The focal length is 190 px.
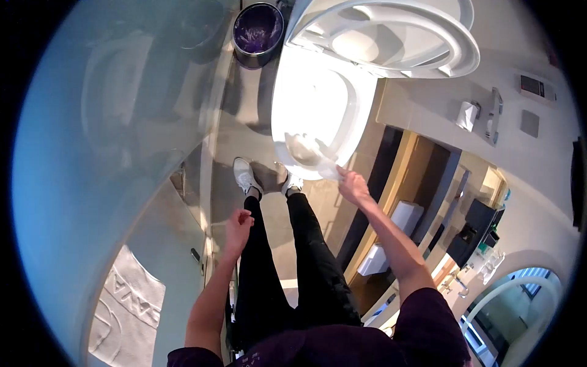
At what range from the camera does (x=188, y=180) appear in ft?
3.072

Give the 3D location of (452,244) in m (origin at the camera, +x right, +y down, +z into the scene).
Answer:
(0.600, 0.235, 0.527)

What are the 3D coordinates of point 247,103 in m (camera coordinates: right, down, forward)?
(-0.268, -0.411, 0.873)

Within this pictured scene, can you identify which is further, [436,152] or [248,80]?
[436,152]

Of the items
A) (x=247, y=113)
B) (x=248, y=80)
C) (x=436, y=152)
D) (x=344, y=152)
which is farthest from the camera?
(x=436, y=152)

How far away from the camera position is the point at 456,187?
1.867 ft

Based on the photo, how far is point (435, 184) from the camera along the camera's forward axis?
109.9 cm

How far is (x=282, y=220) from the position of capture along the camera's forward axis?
4.213ft

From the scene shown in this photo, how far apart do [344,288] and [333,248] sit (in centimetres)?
101.3

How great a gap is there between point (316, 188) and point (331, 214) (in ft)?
0.855

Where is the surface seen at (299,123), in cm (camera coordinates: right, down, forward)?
(0.1, -26.4, 78.7)

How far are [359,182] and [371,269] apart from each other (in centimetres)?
96.0

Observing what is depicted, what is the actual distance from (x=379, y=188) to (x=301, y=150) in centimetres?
75.6

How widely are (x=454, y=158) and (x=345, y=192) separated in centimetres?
114.4

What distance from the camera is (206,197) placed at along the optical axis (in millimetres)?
989

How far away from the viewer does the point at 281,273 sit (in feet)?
4.517

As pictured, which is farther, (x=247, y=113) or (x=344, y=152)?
(x=247, y=113)

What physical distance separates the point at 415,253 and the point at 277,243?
1097mm

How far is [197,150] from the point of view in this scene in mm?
898

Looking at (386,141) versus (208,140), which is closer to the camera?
(208,140)

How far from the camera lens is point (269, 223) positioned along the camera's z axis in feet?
4.168

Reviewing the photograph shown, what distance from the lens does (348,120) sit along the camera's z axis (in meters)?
0.700

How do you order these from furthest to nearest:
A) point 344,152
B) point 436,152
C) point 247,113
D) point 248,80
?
point 436,152, point 247,113, point 248,80, point 344,152
